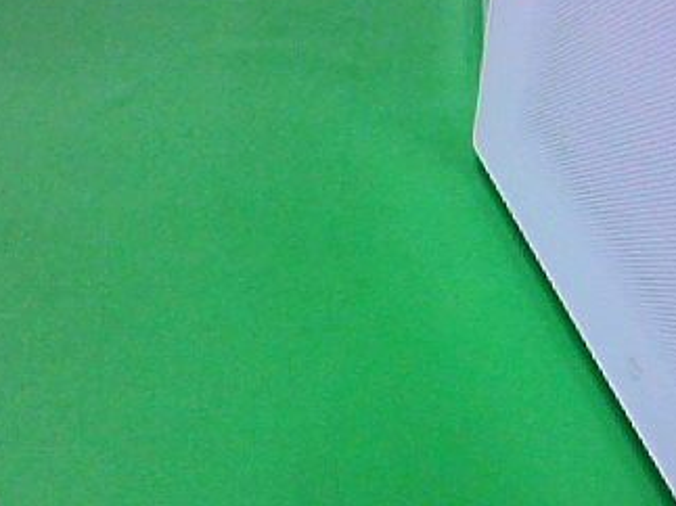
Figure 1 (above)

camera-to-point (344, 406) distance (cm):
44.6
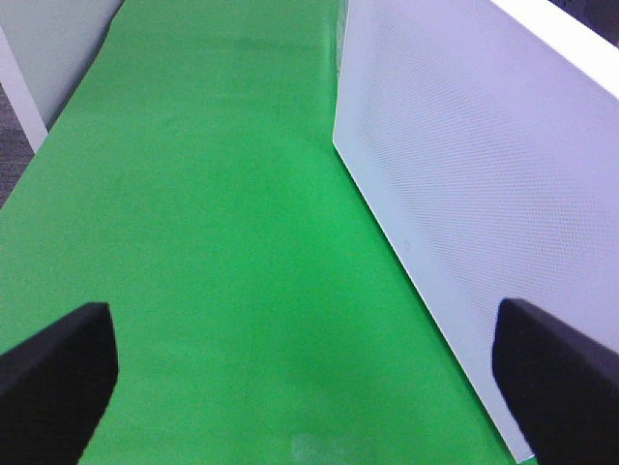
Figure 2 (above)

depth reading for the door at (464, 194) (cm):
32.9
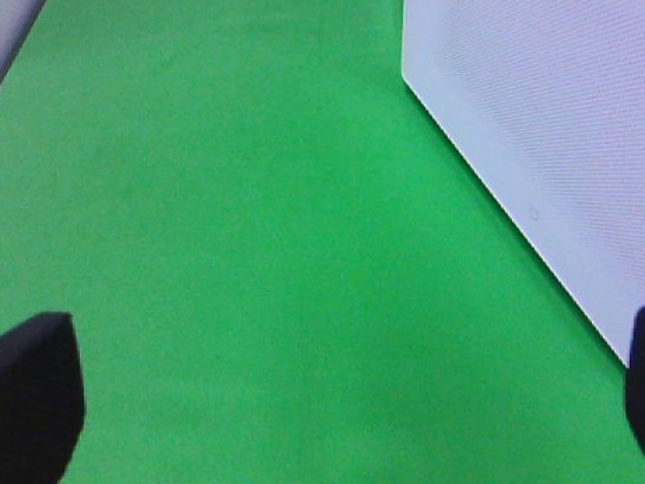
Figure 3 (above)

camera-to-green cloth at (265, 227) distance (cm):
47.1
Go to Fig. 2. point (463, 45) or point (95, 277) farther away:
point (95, 277)
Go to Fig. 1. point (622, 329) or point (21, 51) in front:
point (622, 329)
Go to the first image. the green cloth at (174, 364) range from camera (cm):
46.6
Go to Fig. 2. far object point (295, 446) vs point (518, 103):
point (295, 446)
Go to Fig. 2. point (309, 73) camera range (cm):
66.1
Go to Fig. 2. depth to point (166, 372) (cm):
37.6
